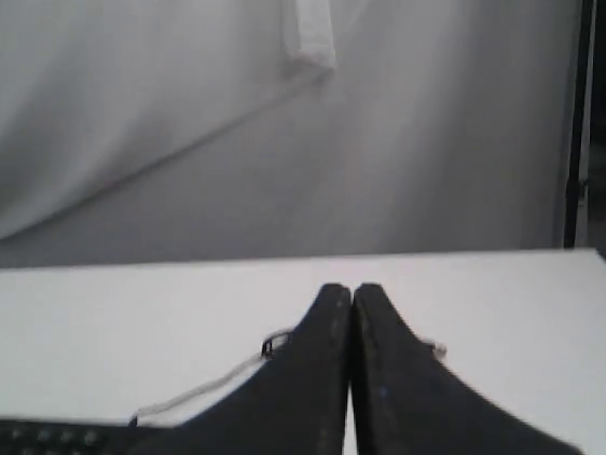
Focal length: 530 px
how far sideways is the keyboard at pixel 39,451 from the tool tip
A. left: 0.22 m B. right: 0.22 m
A
Along the approach vector, what's the offset from the TCP to the keyboard at pixel 39,451?
A. 0.32 m B. 0.51 m C. 0.20 m
C
Need the vertical delta between the gripper's pointing axis and the keyboard at pixel 39,451 in end-effector coordinates.
A. down: 0.23 m B. up: 0.23 m
A
